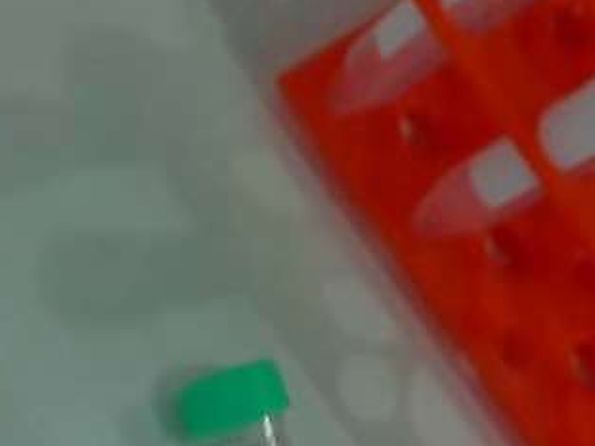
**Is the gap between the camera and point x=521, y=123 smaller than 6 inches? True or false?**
false

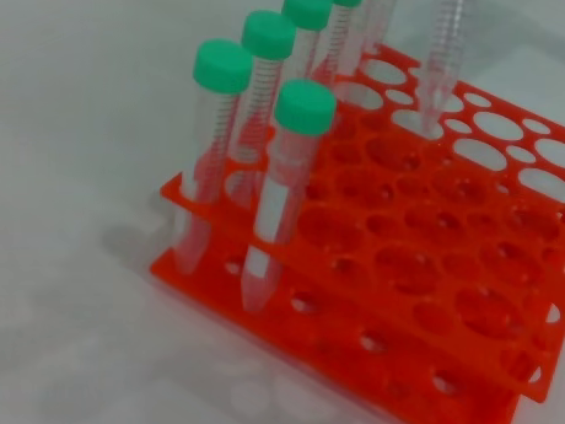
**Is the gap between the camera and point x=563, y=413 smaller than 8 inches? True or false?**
false

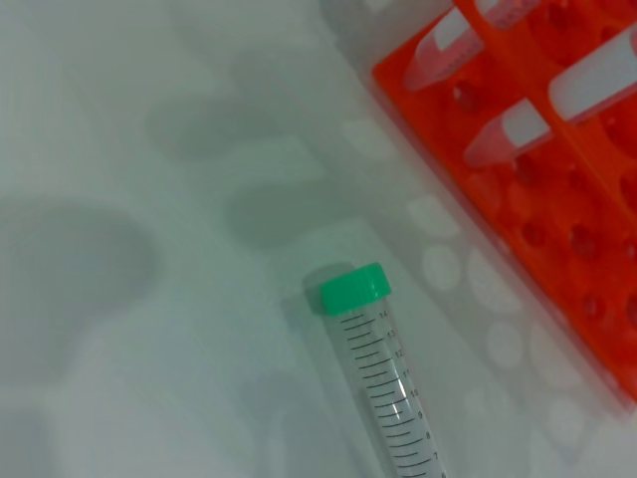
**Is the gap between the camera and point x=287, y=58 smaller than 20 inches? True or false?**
true

